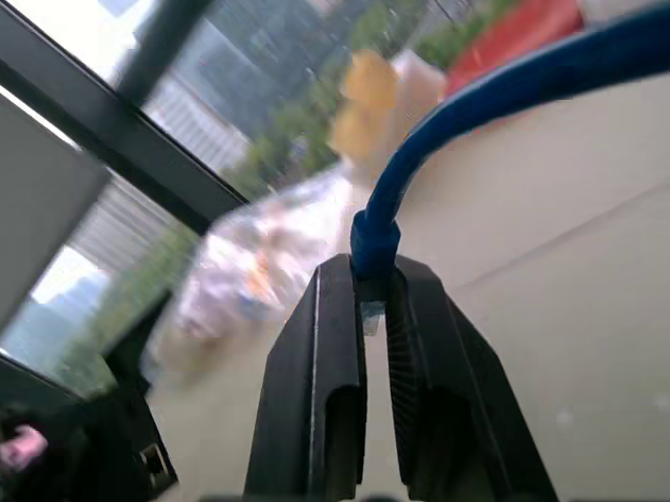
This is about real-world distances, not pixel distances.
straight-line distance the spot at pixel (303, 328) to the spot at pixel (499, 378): 1.3 inches
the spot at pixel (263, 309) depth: 14.9 inches
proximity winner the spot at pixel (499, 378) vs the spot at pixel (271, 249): The spot at pixel (499, 378)
